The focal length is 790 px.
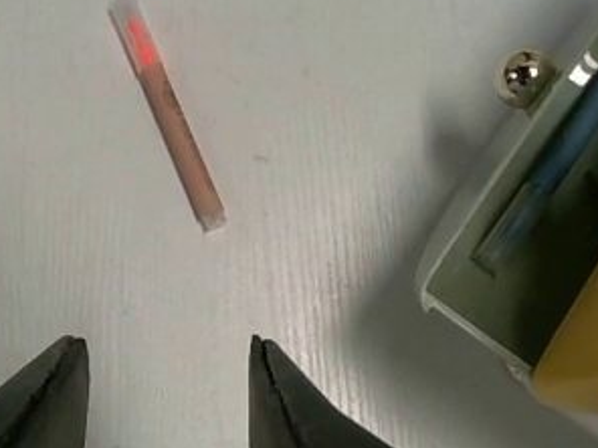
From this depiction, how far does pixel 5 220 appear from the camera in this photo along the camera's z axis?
347 mm

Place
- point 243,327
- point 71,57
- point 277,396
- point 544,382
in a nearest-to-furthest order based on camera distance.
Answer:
point 277,396 < point 544,382 < point 243,327 < point 71,57

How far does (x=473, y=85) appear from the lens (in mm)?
391

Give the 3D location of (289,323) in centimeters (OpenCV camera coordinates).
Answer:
(-0.5, 4.4, 35.1)

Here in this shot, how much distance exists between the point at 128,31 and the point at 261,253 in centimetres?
12.4

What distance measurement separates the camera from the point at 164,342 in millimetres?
342

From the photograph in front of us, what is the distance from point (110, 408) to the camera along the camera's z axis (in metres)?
0.332

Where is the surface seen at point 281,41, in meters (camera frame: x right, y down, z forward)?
(-0.009, -0.087, 0.386)

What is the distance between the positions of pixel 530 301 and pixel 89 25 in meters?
0.235

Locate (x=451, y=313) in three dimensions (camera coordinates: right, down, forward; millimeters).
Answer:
(49, 30, 264)

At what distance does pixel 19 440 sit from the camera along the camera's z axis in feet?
0.293

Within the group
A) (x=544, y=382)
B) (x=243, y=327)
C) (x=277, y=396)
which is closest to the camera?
(x=277, y=396)

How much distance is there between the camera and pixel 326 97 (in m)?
0.381

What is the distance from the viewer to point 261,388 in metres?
0.126

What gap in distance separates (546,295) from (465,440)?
0.072m

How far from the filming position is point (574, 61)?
0.296 m

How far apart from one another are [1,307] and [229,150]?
0.126 metres

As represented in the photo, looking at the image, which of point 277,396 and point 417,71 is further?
point 417,71

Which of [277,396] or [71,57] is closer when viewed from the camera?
[277,396]

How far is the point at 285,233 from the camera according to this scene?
36.1 cm

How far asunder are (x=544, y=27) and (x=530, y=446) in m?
0.199

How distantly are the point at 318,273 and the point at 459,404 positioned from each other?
84 millimetres
